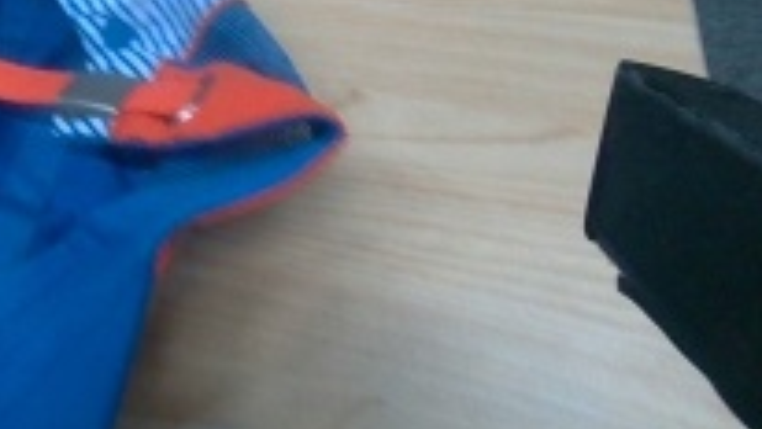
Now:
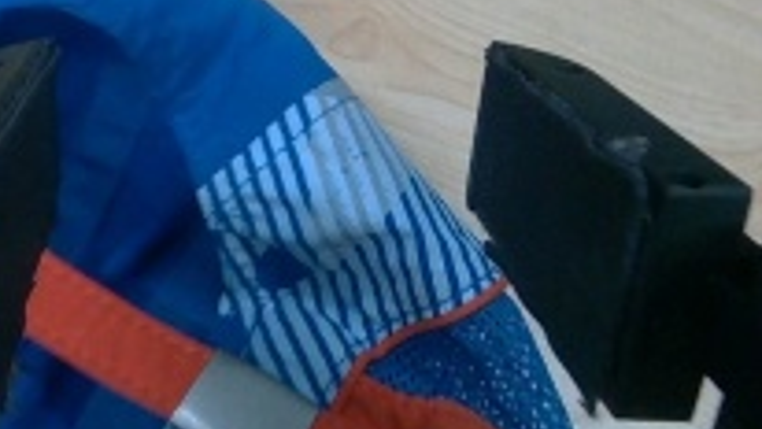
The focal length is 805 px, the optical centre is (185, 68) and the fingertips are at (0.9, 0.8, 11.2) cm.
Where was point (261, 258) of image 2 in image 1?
[102, 24]
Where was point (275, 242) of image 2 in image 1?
[106, 11]
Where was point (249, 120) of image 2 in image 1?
out of view
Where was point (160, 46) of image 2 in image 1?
out of view
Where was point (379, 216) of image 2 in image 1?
out of view
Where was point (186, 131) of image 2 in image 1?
out of view
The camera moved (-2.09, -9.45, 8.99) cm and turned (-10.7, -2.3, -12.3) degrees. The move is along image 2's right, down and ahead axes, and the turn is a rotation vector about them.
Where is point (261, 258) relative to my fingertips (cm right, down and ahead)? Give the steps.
Same point in image 1: (102, 24)
Lens distortion: small
With the camera's turn undone = (102, 24) rotated by (10.7, 2.3, 12.3) degrees = (160, -142)
Parallax in y = -142 − 258 = -400 px
Pixels from centre = -142 − 68 = -210 px
Depth = (focal length × move down − pixels from centre × move ahead) / parallax = (805 × (-9.45) − (-210) × 8.99) / (-400) = (-7607.25 − (-1887.9)) / (-400) = -5719.35 / (-400) = 14.3 cm
Right of the camera = (x − centre x) × depth / focal length = (261 − 185) × 14.3 / 805 = 1.4 cm
Down from the camera = (y − centre y) × depth / focal length = (258 − 68) × 14.3 / 805 = 3.4 cm
From the fingertips = (right, down, depth) − fingertips = (1.4, 3.4, 14.3) − (0.9, 0.8, 11.2) = (0.5, 2.6, 3.1) cm
Between the fingers? no
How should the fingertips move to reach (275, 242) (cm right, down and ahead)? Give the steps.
Same point in image 1: (106, 11)
Lens distortion: small
With the camera's turn undone = (106, 11) rotated by (10.7, 2.3, 12.3) degrees = (167, -155)
Parallax in y = -155 − 242 = -397 px
Pixels from centre = -155 − 68 = -223 px
Depth = (focal length × move down − pixels from centre × move ahead) / parallax = (805 × (-9.45) − (-223) × 8.99) / (-397) = (-7607.25 − (-2004.77)) / (-397) = -5602.48 / (-397) = 14.1 cm
Right of the camera = (x − centre x) × depth / focal length = (275 − 185) × 14.1 / 805 = 1.6 cm
Down from the camera = (y − centre y) × depth / focal length = (242 − 68) × 14.1 / 805 = 3.0 cm
From the fingertips = (right, down, depth) − fingertips = (1.6, 3.0, 14.1) − (0.9, 0.8, 11.2) = (0.7, 2.2, 2.9) cm
Between the fingers? no
